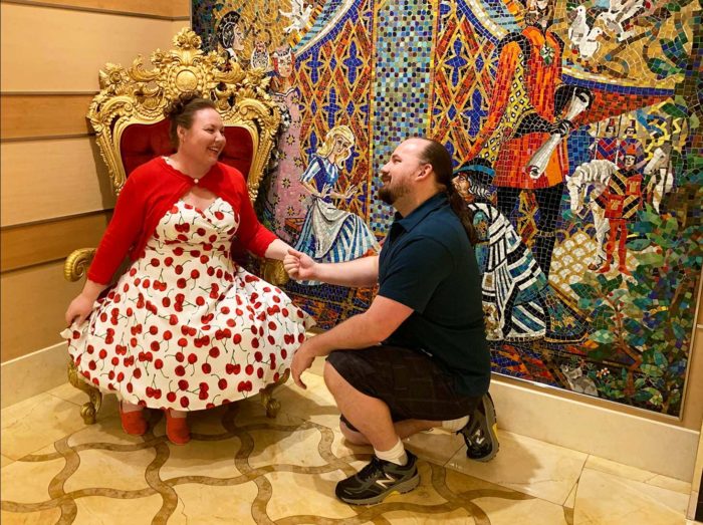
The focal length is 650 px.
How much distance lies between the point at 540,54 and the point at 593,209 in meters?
0.59

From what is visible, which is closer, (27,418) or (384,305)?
(384,305)

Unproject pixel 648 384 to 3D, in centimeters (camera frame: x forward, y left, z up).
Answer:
(237, -107, -44)

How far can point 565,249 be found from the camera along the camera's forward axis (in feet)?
7.96

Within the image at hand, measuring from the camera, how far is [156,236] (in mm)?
2422

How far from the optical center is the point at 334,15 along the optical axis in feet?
9.07

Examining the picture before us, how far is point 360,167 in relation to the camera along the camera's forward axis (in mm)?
2836

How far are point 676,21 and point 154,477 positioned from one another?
2.33 m

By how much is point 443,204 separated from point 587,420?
1045mm

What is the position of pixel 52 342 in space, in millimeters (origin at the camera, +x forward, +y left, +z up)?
(2898, 1323, -356)

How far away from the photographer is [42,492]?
2.18 meters

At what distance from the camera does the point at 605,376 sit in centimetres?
244

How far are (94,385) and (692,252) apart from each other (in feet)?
7.23

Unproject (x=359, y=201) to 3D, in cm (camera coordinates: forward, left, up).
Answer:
(287, -3, 27)

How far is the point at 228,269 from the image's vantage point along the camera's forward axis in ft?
8.52

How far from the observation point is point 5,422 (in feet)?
8.65

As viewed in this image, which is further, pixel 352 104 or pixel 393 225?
pixel 352 104

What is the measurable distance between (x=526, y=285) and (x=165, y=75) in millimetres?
1776

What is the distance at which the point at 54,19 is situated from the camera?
8.59ft

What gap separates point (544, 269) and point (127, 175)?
70.2 inches

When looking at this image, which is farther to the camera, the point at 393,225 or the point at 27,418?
the point at 27,418
